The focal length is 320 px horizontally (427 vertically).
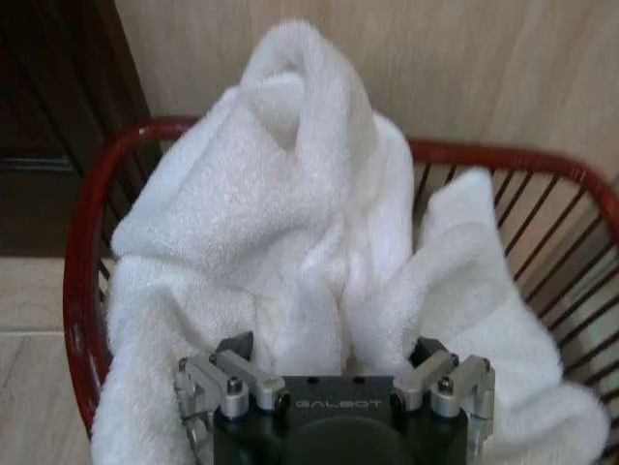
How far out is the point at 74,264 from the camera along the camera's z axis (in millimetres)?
205

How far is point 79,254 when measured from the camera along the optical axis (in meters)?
0.21

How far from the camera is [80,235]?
216 millimetres

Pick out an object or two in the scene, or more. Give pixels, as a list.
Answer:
- fluffy white terry towel (309,252)

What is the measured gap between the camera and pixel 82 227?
0.22 m
